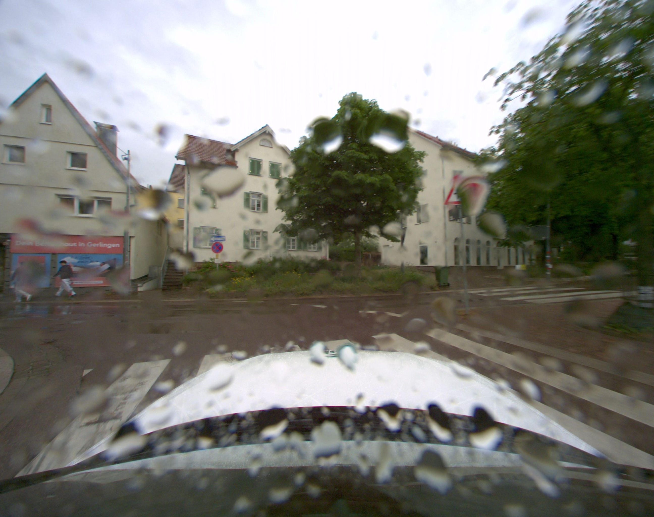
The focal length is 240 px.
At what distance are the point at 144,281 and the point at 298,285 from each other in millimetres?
12406

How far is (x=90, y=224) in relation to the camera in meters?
13.6

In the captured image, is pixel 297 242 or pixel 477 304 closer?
pixel 477 304

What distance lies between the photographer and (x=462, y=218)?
2247cm

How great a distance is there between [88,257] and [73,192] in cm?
354

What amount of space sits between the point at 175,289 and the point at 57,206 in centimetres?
747

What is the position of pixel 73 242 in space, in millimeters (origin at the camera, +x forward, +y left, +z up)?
(13511, 14281, 793)

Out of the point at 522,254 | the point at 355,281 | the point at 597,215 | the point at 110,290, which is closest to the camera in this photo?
the point at 355,281

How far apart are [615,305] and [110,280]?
20361 millimetres

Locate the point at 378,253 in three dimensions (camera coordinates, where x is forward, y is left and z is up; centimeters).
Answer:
(2651, -505, 40)

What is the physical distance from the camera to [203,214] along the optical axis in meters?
16.1

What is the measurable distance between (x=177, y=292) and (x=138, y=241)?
14.1 ft

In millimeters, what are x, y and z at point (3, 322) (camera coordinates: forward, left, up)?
(12488, 16740, -3324)

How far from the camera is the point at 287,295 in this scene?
36.0 ft

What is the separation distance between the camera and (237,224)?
17.0 metres

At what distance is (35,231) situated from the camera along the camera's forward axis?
12967 millimetres

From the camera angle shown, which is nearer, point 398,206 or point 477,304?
point 477,304

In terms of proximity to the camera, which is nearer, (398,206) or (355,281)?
(398,206)

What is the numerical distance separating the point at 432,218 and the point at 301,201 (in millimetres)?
14746

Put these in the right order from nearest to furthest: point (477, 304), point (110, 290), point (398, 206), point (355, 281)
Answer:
1. point (477, 304)
2. point (398, 206)
3. point (355, 281)
4. point (110, 290)

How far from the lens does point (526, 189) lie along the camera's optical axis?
19.1ft

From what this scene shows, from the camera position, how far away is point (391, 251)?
25.4m

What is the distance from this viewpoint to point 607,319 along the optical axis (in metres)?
4.95
